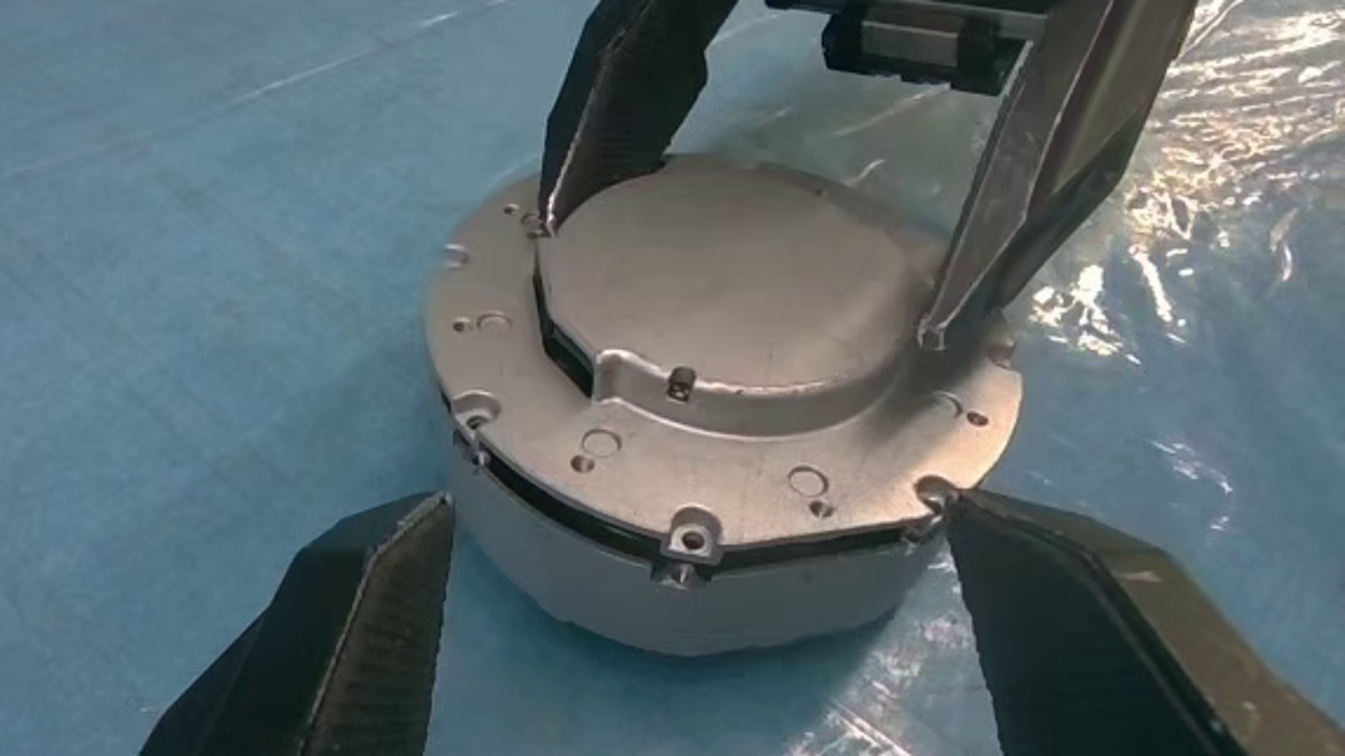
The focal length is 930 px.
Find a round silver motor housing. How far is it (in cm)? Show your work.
Pixel: (705, 433)
Edge pixels: (445, 441), (1007, 361)
Span in pixels = √((1007 - 445)² + (441 - 361)²) = 568 px
Physical span ≈ 8.5 cm
Distance = focal length × physical span / span in pixels = 930 × 8.5 / 568 = 13.9 cm
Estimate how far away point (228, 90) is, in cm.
25.9
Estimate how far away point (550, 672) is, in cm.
15.1
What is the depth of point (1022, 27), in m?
0.150
